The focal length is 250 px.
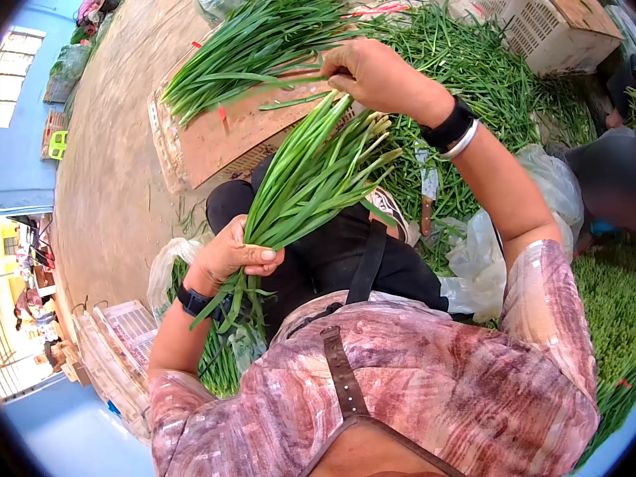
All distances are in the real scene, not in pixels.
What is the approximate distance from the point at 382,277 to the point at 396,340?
0.158m

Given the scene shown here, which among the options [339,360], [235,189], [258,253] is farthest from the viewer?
[235,189]

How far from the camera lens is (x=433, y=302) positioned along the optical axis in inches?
13.68

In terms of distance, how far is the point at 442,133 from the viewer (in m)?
0.189

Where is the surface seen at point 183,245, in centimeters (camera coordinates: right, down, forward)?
(-38.5, 2.5, 62.2)

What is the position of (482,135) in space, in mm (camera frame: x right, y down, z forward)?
(152, -94, 174)

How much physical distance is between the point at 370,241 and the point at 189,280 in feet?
0.900

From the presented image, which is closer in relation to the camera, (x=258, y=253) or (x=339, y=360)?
(x=339, y=360)

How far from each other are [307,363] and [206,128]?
487 mm

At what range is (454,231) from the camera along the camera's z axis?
2.204 ft

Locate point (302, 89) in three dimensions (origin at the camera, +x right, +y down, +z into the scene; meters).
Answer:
(-0.031, -0.271, 0.388)

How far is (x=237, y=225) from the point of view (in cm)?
28.1

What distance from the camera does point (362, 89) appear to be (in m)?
0.191

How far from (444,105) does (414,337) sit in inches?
8.27

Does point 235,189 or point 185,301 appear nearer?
point 185,301

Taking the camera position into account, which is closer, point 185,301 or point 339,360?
point 339,360

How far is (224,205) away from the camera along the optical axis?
39.2cm

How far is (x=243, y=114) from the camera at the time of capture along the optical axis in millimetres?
423

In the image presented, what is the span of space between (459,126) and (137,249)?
4.801 ft

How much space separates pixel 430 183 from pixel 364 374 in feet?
1.969

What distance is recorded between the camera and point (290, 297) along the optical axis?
48.9cm

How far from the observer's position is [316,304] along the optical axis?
0.365 m

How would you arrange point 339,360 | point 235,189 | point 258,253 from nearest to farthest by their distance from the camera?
point 339,360 → point 258,253 → point 235,189
